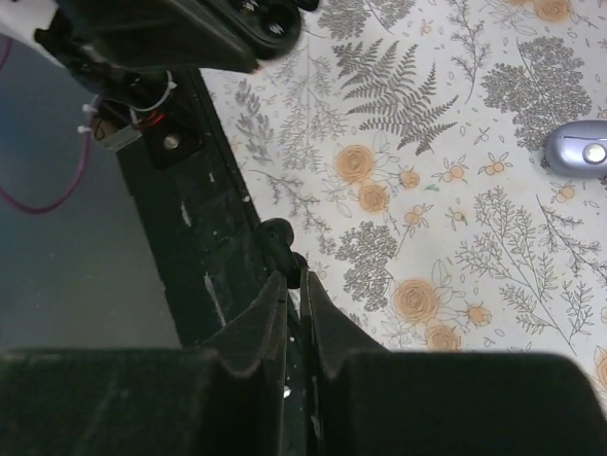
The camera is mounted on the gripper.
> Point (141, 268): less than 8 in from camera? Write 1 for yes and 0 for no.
0
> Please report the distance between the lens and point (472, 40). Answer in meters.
Somewhere near 0.401 m.
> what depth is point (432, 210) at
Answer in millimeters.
Approximately 384 mm.
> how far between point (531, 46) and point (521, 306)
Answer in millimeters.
I'd say 246 mm.
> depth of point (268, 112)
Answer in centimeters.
Looks like 44.8 cm.
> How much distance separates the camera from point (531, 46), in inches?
15.2 in from the camera.
